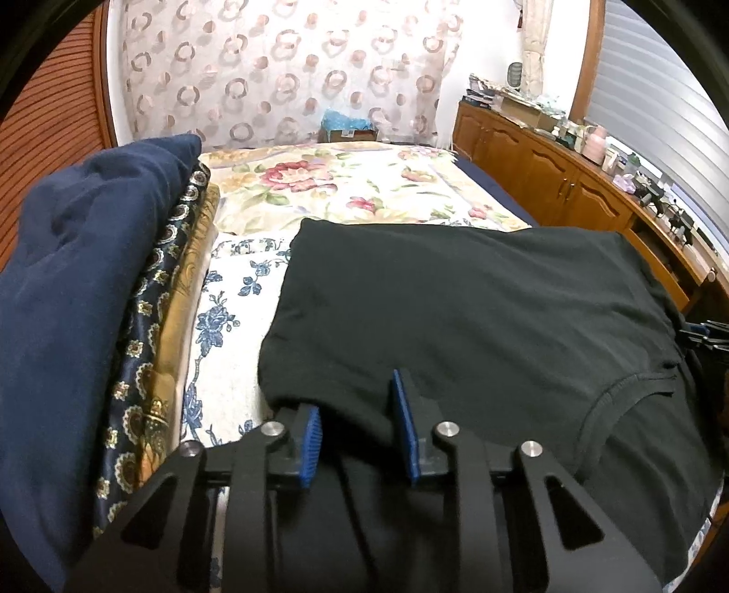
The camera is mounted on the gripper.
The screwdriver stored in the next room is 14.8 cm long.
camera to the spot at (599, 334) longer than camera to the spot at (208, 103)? No
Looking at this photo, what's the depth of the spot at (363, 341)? 135 mm
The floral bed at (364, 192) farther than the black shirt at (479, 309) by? 667 mm
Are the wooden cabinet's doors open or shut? They are shut.
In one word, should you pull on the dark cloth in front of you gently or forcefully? Gently
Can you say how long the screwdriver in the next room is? The screwdriver is 14.8 cm long.
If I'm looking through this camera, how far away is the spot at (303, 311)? 143 mm
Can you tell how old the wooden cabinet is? No, I can't tell the cabinet's age from this photo.
